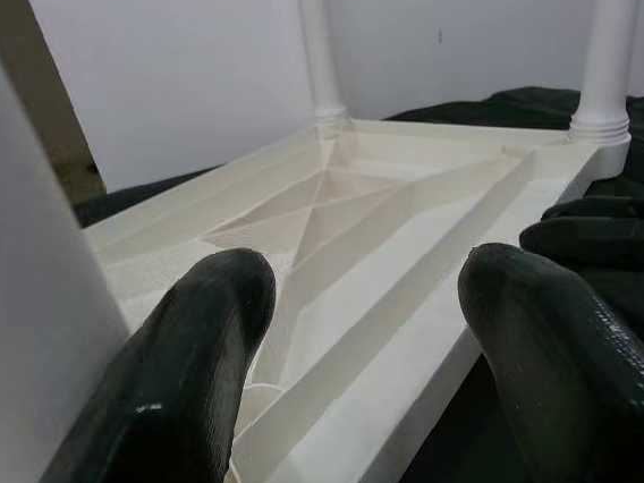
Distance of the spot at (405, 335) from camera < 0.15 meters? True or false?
false

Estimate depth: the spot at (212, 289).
0.075 meters

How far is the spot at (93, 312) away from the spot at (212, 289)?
0.019 meters

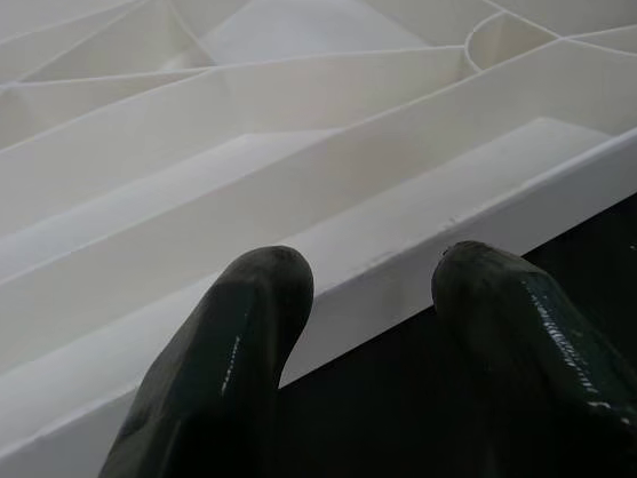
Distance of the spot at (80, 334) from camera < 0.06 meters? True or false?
false

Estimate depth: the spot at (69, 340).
0.145 meters

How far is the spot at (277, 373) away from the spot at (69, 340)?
0.099 meters

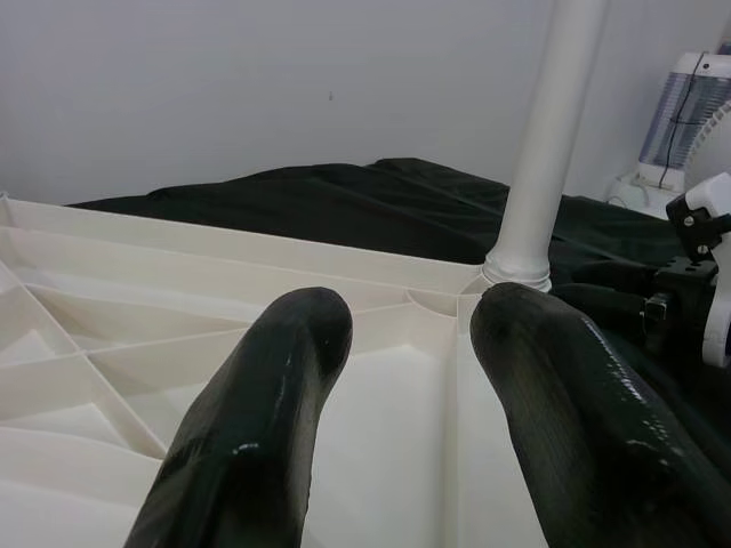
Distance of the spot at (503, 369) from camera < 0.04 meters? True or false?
false

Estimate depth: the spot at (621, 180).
1.121 meters

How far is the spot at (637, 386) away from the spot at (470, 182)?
0.677 meters

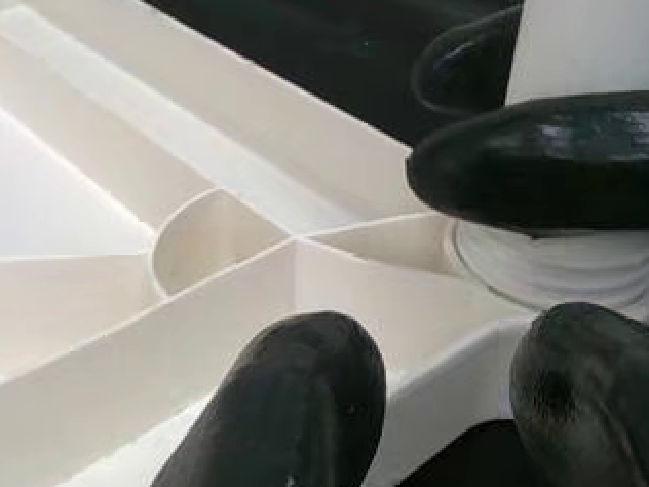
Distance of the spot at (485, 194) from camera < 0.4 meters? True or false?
true

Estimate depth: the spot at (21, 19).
0.386 meters

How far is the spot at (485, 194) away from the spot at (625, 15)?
0.044 meters

